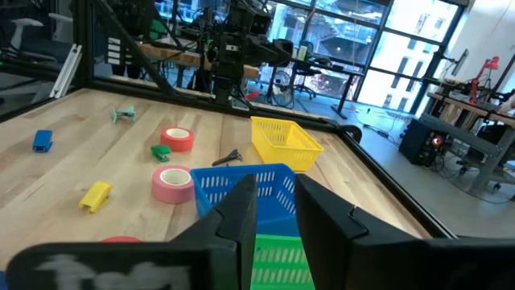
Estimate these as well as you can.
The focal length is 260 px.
To point straight at the pink tape roll at (174, 190), the robot's hand shifts in its camera picture down.
Counting only the direction the gripper points, the red roll at (178, 137) is ahead of the jaw tips by 368 mm.
To reach the blue basket at (215, 180), the hand has to go left.
